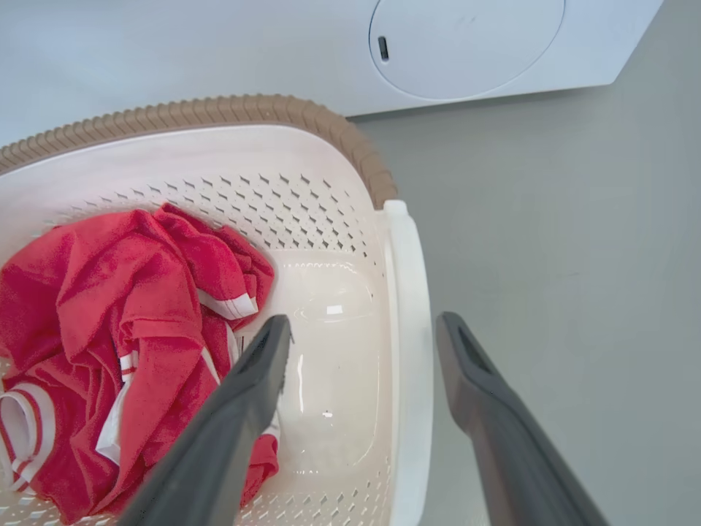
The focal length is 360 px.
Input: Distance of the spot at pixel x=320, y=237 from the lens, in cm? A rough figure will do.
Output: I'd estimate 23 cm.
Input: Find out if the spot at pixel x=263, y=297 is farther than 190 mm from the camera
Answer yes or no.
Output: yes
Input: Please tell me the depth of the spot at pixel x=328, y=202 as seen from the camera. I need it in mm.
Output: I'd estimate 201 mm.
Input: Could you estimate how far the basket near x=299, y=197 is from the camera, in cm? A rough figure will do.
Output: 21 cm.
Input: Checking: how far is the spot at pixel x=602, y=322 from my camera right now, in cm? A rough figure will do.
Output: It's about 25 cm away.
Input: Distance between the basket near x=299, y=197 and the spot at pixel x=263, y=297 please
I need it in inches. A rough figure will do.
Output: About 3 in.
